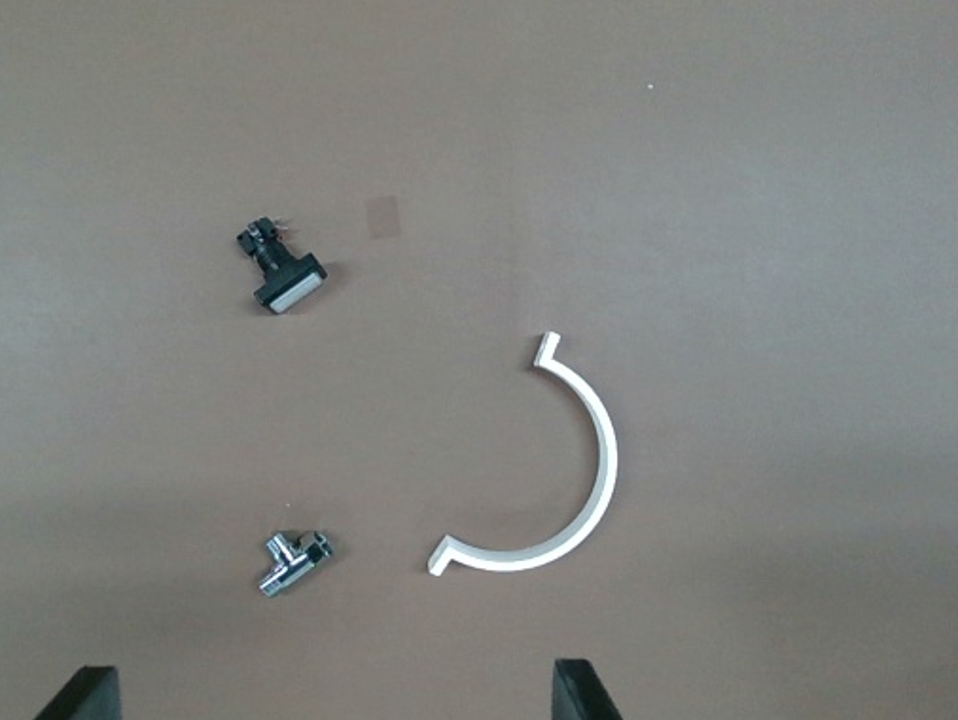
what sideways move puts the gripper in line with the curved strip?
Maybe 6 centimeters to the right.
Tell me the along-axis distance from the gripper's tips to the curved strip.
Approx. 36 centimeters.
